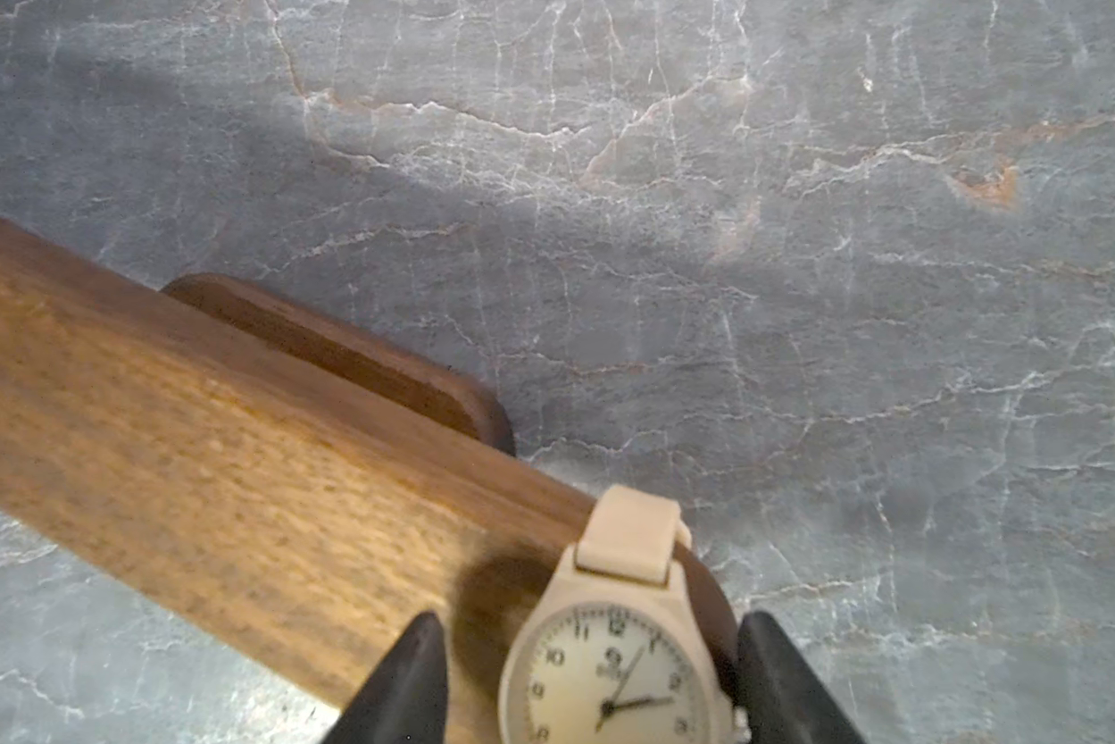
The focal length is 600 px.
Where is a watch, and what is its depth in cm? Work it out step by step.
Location: (612, 702)
Edge pixels: (498, 705), (708, 652)
Size in the image = √((708 − 498)² + (705 − 652)²) = 217 px
Actual size ≈ 2.8 cm
Distance from the camera = focal length × actual size / size in the image = 600 × 2.8 / 217 = 7.7 cm
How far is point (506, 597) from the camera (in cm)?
9.5
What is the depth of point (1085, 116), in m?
0.18
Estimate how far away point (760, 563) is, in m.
0.17
